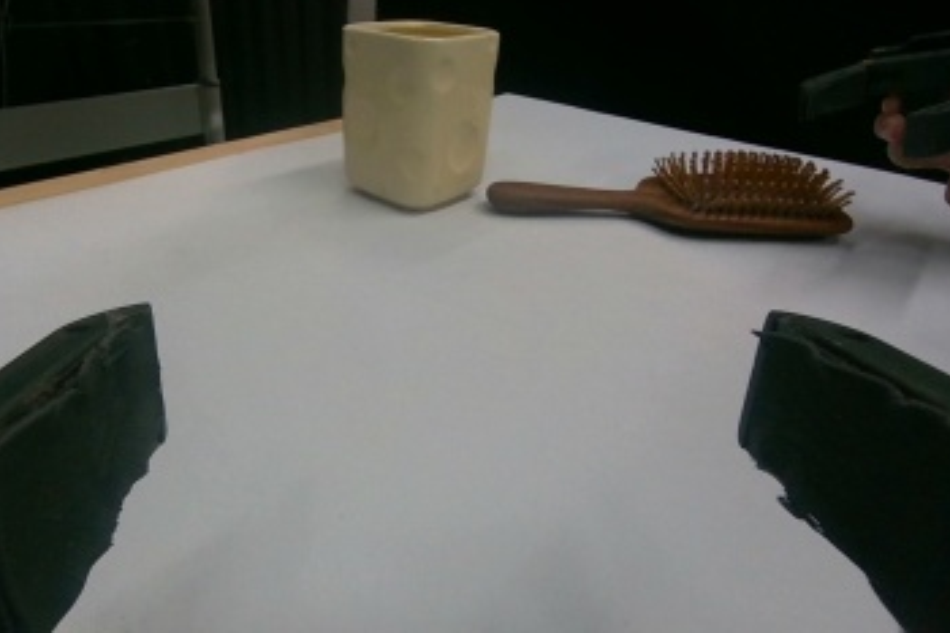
Width-wise, the cup comes in at 9.9 cm.
The distance between the lens and the hairbrush at (x=717, y=191) is 38.5 cm.
